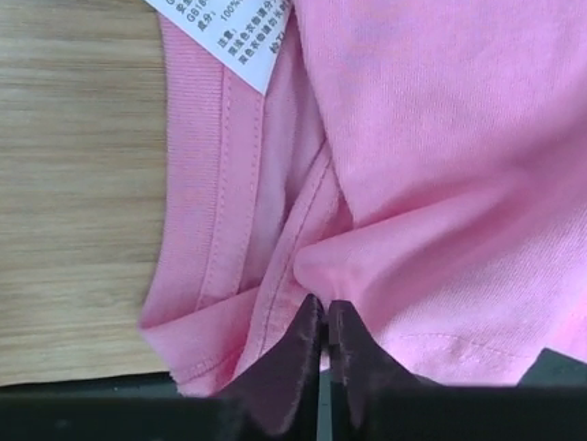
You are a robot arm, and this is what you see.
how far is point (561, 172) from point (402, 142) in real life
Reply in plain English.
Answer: ~43 millimeters
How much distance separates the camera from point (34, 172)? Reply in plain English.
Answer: 141 millimeters.
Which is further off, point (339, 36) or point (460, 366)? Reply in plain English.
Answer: The farther one is point (460, 366).
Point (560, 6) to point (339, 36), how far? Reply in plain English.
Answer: Roughly 53 millimeters in a straight line.
